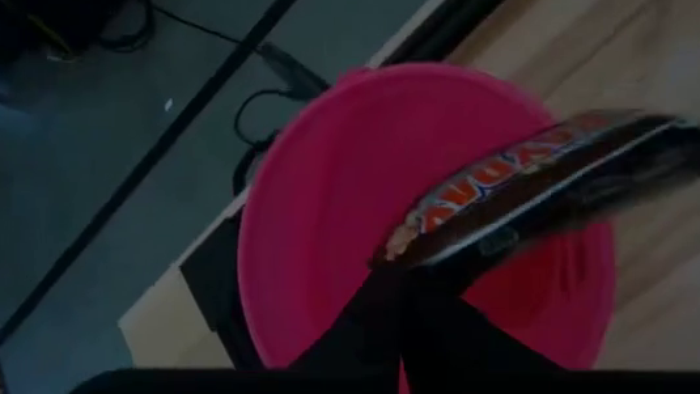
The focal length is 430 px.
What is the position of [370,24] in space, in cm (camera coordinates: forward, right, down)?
(128.3, 6.4, -51.6)

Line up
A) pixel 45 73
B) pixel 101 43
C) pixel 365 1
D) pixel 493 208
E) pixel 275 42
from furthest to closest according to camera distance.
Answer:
pixel 45 73 → pixel 101 43 → pixel 275 42 → pixel 365 1 → pixel 493 208

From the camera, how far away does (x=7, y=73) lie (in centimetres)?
225.5

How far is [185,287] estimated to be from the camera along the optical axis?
0.353 m

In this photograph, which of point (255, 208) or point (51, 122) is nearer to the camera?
point (255, 208)

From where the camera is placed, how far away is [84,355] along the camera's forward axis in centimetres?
169.8

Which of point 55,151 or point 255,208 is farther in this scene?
point 55,151

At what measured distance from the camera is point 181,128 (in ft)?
5.249

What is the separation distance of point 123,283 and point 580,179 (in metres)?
1.830

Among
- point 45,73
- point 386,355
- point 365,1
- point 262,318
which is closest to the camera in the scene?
point 386,355

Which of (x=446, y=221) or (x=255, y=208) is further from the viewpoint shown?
(x=255, y=208)

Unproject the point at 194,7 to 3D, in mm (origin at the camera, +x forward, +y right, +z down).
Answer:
(1647, -589, -719)

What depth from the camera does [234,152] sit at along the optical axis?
146.8cm

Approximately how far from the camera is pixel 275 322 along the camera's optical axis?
17.8 cm

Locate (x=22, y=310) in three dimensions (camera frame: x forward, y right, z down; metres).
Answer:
(1.930, -1.475, 0.515)

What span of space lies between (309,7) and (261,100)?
1.112ft

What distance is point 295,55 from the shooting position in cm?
140.1

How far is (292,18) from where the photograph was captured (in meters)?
1.425

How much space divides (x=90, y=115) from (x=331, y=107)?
80.60 inches

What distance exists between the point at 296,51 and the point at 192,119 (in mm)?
477

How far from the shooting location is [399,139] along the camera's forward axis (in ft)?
0.620

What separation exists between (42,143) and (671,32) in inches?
95.11

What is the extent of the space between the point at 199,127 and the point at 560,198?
1591mm
